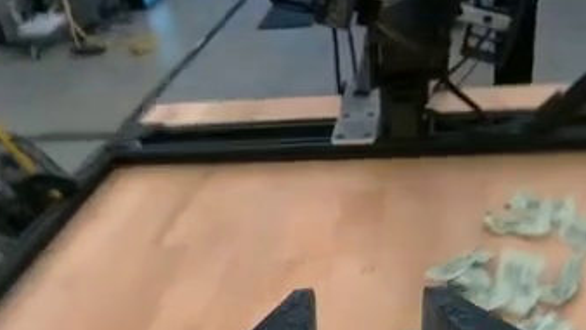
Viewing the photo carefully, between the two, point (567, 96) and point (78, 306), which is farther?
point (567, 96)

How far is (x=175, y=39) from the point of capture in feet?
14.482

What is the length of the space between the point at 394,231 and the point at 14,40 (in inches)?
191.70

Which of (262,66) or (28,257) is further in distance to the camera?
(262,66)

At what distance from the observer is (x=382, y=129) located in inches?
25.73

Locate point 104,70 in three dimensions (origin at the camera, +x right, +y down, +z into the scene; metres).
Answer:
(-1.310, -0.653, 4.027)

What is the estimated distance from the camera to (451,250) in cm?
49.1

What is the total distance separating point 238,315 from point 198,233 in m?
0.136

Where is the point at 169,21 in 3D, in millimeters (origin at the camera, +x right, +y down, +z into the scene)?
(-1042, -1200, 4886)

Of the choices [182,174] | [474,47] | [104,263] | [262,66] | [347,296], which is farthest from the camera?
[262,66]

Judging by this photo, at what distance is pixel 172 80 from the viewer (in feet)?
11.896

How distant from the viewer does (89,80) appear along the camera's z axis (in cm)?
389.1

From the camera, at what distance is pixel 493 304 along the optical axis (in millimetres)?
418

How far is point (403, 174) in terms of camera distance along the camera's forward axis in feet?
2.012

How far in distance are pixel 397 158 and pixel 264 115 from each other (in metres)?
0.221

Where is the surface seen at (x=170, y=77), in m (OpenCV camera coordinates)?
(-0.728, -0.519, 3.443)

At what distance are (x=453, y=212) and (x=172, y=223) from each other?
29.1 centimetres

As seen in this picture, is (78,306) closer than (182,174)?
Yes

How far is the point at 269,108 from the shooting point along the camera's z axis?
80.8cm

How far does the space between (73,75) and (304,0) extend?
3.920 metres

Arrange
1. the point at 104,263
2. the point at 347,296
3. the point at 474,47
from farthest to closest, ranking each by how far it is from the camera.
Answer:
the point at 104,263
the point at 347,296
the point at 474,47

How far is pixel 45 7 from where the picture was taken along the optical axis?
15.766 ft

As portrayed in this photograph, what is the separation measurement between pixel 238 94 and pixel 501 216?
9.358ft
